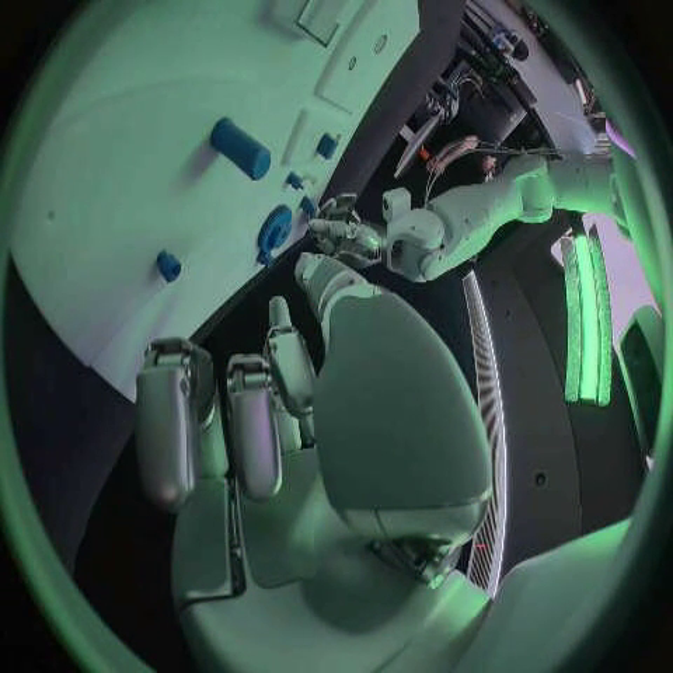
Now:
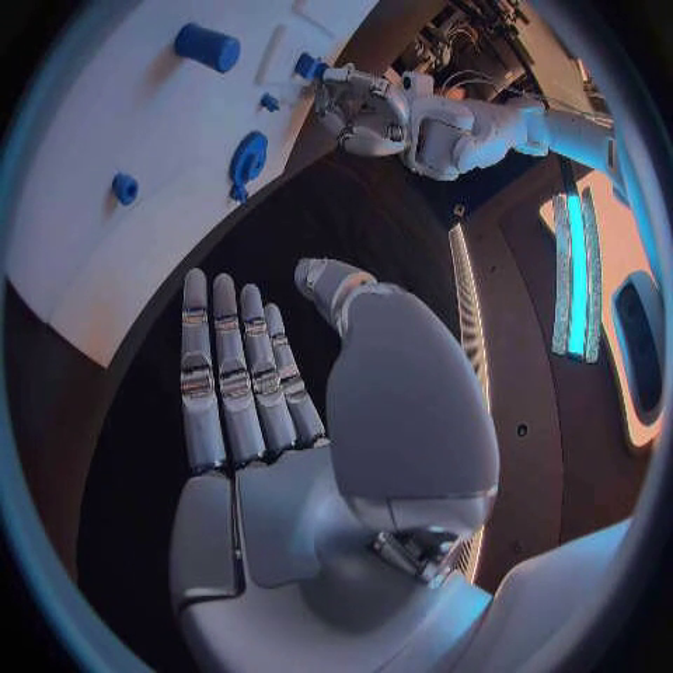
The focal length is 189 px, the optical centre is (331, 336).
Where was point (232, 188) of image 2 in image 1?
[259, 254]
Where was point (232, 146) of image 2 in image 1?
[260, 219]
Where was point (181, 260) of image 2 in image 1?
[213, 313]
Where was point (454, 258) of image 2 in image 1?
[468, 304]
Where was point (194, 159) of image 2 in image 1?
[228, 232]
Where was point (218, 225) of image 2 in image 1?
[245, 283]
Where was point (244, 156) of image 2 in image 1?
[271, 228]
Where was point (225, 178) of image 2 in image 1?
[253, 246]
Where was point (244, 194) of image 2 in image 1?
[270, 258]
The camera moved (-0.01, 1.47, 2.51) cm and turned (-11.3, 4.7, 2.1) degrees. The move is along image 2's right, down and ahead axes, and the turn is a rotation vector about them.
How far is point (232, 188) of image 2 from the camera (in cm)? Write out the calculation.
Match in image 1: (259, 254)
Lens distortion: too large to triangulate
Depth ≈ 20.4 cm
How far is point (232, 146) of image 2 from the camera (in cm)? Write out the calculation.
Match in image 1: (260, 219)
Lens distortion: too large to triangulate
Depth ≈ 14.8 cm
